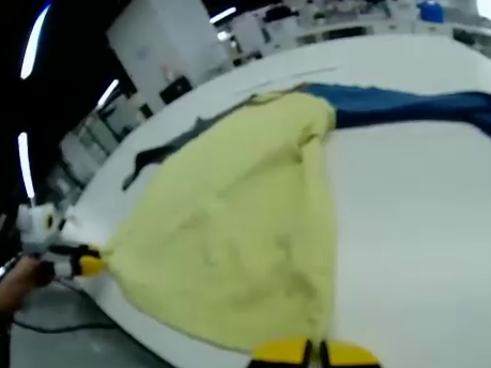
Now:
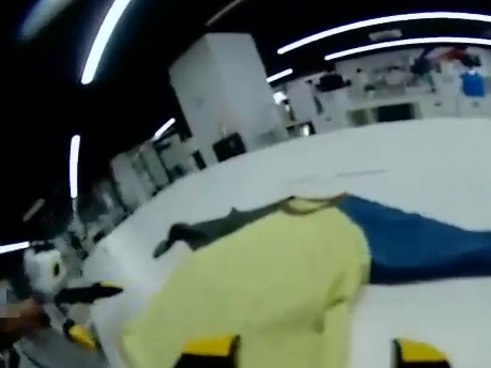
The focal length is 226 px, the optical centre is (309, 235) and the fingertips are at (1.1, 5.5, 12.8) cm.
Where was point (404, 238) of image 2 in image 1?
[364, 100]
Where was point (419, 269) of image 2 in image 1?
[381, 113]
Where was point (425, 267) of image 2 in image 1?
[386, 112]
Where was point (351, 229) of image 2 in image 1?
[314, 100]
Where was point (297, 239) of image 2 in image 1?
[265, 116]
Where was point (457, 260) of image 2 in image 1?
[414, 108]
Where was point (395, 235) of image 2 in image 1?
[355, 99]
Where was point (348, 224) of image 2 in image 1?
[311, 98]
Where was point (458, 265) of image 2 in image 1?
[416, 112]
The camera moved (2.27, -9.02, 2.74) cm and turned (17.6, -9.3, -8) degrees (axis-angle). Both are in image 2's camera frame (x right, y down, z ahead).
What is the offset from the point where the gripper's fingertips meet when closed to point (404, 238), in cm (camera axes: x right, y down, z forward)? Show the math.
Match in image 1: (364, 100)
Lens distortion: too large to triangulate
Estimated depth ≈ 25.7 cm
Right of the camera ≈ 11.5 cm
Down from the camera ≈ 0.3 cm
From the fingertips = (right, down, depth) − fingertips = (11.5, 0.3, 25.7) − (1.1, 5.5, 12.8) = (10.4, -5.2, 12.9) cm
If I closed now, would that point be between the fingertips? no
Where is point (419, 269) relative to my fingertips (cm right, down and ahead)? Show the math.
Match in image 1: (381, 113)
Lens distortion: too large to triangulate
Estimated depth ≈ 20.7 cm
Right of the camera ≈ 11.1 cm
Down from the camera ≈ 3.3 cm
From the fingertips = (right, down, depth) − fingertips = (11.1, 3.3, 20.7) − (1.1, 5.5, 12.8) = (10.0, -2.2, 7.9) cm
If I closed now, would that point be between the fingertips? no
